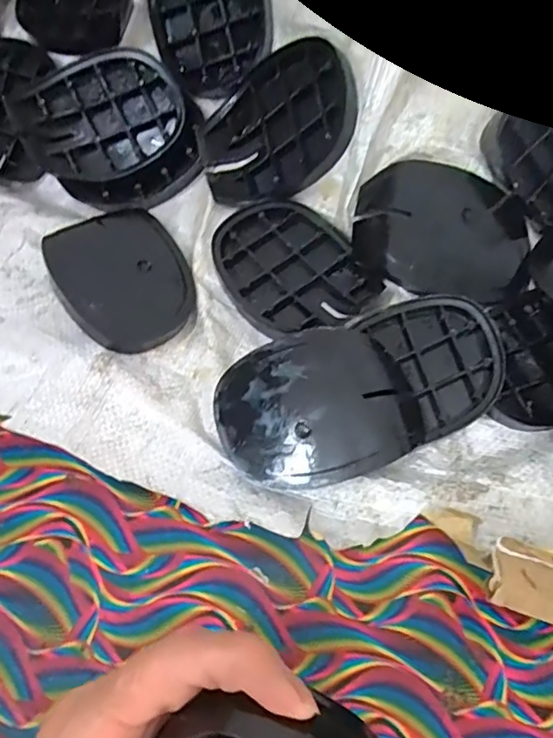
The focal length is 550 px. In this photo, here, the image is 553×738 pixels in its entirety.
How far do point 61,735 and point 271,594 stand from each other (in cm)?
14.7

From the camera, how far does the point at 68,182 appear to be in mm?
424

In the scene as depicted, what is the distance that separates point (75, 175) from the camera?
419mm

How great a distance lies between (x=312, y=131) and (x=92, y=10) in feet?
0.780

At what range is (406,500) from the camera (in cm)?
32.5

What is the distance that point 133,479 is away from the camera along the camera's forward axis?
32.2 centimetres

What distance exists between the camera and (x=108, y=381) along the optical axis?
35.0cm

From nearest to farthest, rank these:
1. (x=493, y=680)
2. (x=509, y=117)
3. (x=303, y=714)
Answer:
(x=303, y=714)
(x=493, y=680)
(x=509, y=117)

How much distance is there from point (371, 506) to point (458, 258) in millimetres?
177

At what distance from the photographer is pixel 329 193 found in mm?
402

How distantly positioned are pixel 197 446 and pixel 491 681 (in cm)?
20.5

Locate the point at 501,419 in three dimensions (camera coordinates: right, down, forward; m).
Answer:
(0.146, 0.032, 0.360)

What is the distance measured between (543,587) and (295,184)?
0.982 feet

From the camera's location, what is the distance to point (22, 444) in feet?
1.117

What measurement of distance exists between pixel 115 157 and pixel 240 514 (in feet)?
0.949

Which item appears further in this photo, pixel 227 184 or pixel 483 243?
pixel 227 184

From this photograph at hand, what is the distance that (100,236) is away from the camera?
0.381 m

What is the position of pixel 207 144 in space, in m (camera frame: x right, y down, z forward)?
(-0.053, -0.171, 0.421)

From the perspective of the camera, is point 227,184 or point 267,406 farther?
point 227,184

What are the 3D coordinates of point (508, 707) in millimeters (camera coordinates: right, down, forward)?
(118, 173, 282)

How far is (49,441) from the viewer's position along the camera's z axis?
333 millimetres

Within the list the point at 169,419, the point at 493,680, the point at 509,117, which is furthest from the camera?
the point at 509,117

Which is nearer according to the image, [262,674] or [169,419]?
[262,674]
